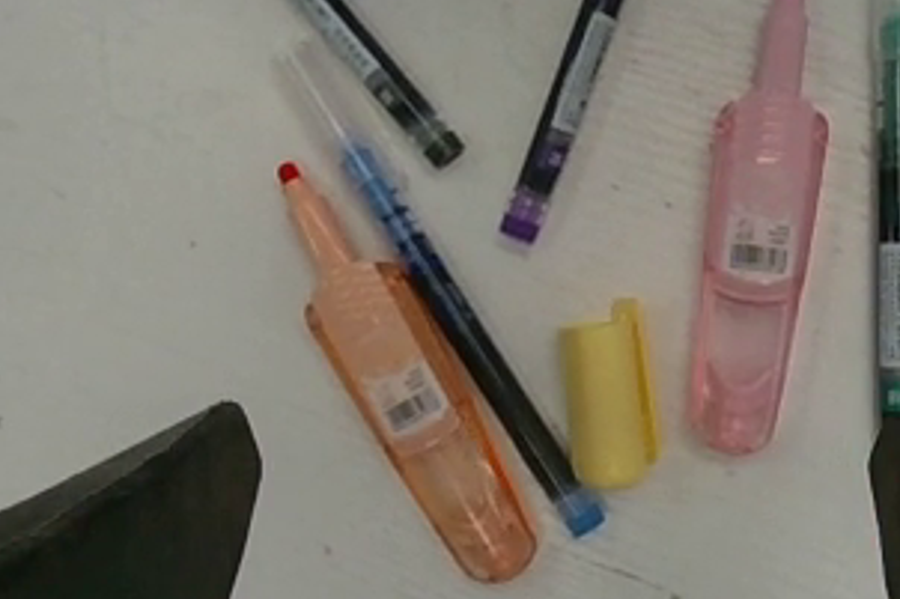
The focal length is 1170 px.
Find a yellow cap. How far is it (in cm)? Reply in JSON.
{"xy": [612, 391], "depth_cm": 27.5}
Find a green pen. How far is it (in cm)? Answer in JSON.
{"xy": [895, 177], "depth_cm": 27.7}
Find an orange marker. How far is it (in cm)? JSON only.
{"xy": [403, 388], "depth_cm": 28.4}
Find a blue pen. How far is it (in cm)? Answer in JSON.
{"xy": [445, 299], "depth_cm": 28.9}
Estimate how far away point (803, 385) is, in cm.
28.9
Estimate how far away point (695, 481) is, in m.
0.292
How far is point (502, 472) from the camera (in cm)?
29.0
